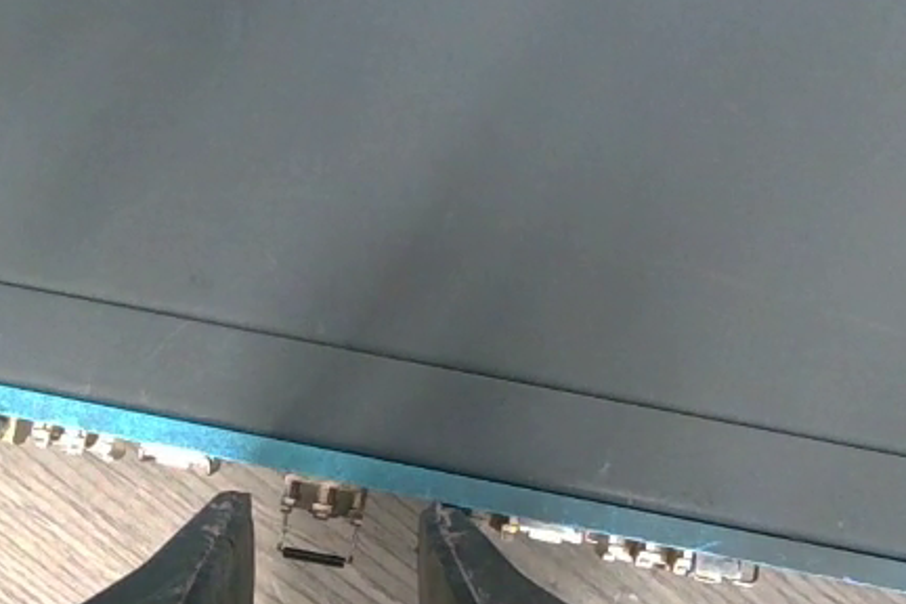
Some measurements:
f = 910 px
### From the wrist camera view, how far is the small metal plug @ (321, 508) from the fingertips?
Measured from the fingertips, the small metal plug @ (321, 508) is 0.4 centimetres away.

